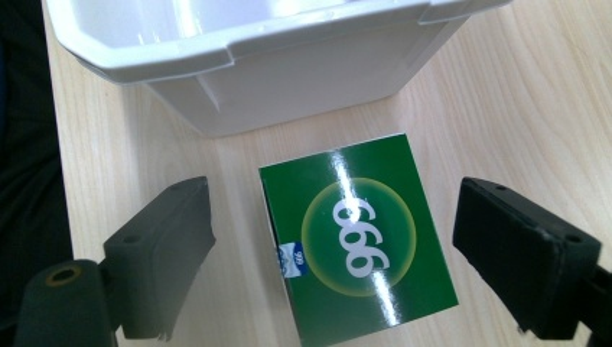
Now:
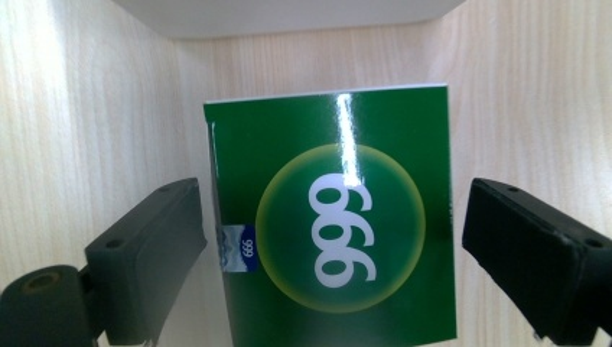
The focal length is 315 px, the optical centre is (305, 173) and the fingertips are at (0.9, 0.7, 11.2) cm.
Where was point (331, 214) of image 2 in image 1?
[350, 225]
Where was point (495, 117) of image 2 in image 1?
[456, 153]
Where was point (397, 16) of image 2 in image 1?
[367, 97]
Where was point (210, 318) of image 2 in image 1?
out of view
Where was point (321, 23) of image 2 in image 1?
[316, 110]
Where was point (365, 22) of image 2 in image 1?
[346, 104]
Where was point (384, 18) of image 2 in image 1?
[358, 99]
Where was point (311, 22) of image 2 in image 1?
[309, 110]
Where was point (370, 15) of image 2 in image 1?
[348, 99]
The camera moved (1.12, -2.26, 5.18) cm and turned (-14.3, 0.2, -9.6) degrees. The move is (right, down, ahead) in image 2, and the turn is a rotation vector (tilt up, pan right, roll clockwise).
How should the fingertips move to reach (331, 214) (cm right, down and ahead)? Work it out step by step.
In image 1: (350, 225)
Lens distortion: small
Without the rotation = (350, 225) rotated by (14.3, -0.2, 9.6) degrees = (346, 153)
Disparity in y = 153 - 214 = -61 px
Pixels from centre = 153 - 173 = -20 px
Depth = (focal length * move down - pixels from centre * move ahead) / disparity = (315 * (-2.26) - (-20) * 5.18) / (-61) = (-711.9 - (-103.6)) / (-61) = -608.3 / (-61) = 10.0 cm
Right of the camera = (x - centre x) * depth / focal length = (331 - 305) * 10.0 / 315 = 0.8 cm
Down from the camera = (y - centre y) * depth / focal length = (214 - 173) * 10.0 / 315 = 1.3 cm
Offset = (right, down, depth) - fingertips = (0.8, 1.3, 10.0) - (0.9, 0.7, 11.2) = (-0.1, 0.6, -1.2) cm
Between the fingers? yes
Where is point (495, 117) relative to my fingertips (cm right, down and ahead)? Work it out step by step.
In image 1: (456, 153)
Lens distortion: small
Without the rotation = (456, 153) rotated by (14.3, -0.2, 9.6) degrees = (468, 99)
Disparity in x = 468 - 495 = -27 px
Pixels from centre = 468 - 305 = 163 px
Depth = (focal length * move right - pixels from centre * move ahead) / disparity = (315 * 1.12 - 163 * 5.18) / (-27) = (352.8 - 844.34) / (-27) = -491.54 / (-27) = 18.2 cm
Right of the camera = (x - centre x) * depth / focal length = (495 - 305) * 18.2 / 315 = 11.0 cm
Down from the camera = (y - centre y) * depth / focal length = (117 - 173) * 18.2 / 315 = -3.2 cm
Offset = (right, down, depth) - fingertips = (11.0, -3.2, 18.2) - (0.9, 0.7, 11.2) = (10.1, -3.9, 7.0) cm
Between the fingers? no
